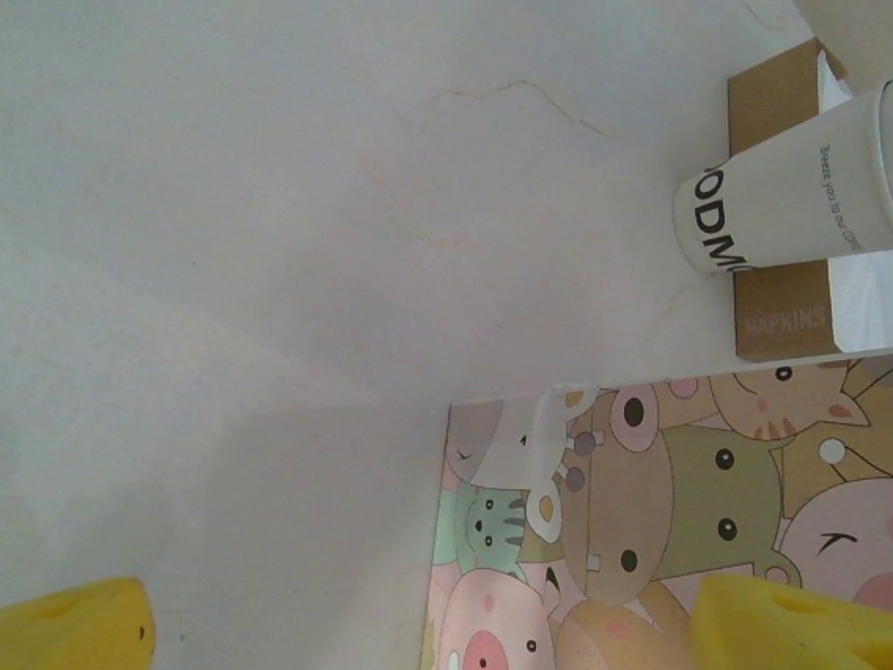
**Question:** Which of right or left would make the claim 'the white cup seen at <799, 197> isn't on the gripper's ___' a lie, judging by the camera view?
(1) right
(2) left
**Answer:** 1

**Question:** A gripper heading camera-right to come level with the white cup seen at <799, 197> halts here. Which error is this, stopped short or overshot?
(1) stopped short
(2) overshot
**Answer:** 1

